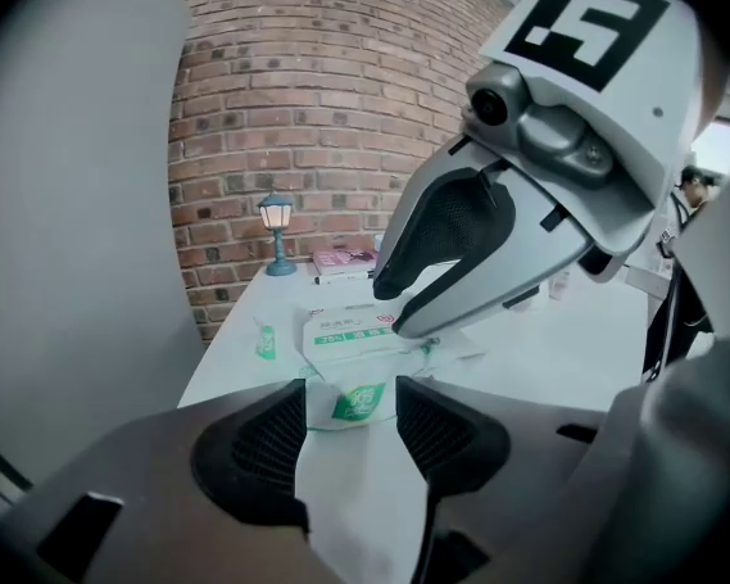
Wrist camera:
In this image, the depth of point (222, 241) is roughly 43.4 cm.
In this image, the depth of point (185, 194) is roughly 35.1 cm.
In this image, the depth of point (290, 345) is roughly 13.8 cm.
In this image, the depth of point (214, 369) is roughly 15.1 cm.
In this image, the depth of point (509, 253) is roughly 6.8 cm.
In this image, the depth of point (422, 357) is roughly 13.6 cm.
